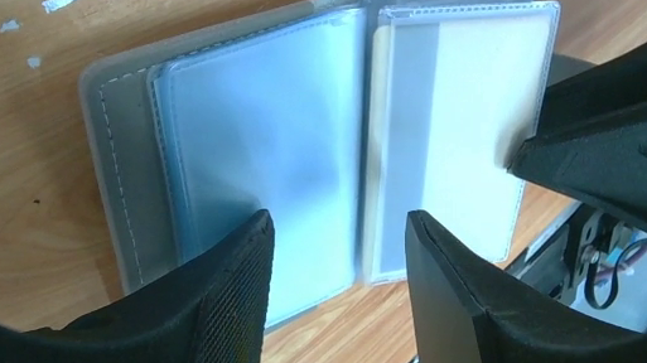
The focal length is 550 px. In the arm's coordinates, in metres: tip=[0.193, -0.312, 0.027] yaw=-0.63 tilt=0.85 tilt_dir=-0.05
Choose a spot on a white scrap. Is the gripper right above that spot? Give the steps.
White scrap: pixel (52, 4)
Spot straight below the gripper: (308, 199)
Error right in the image ≈ -0.056 m
Error up in the image ≈ 0.061 m
Image right, in the arm's axes = (cos(yaw), sin(yaw)) = (cos(-0.63), sin(-0.63)) = (0.808, -0.589)
Image up, in the arm's axes = (-sin(yaw), cos(yaw)) = (0.589, 0.808)
Move = error right × image right + error up × image up = -0.056 × (0.808, -0.589) + 0.061 × (0.589, 0.808) = (-0.009, 0.082) m
Target = tip + move = (0.193, -0.312) + (-0.009, 0.082) = (0.184, -0.230) m
Length of the move = √((-0.009)² + 0.082²) = 0.082 m
Lined up (within 0.02 m)? 0.082 ≥ 0.02, so no
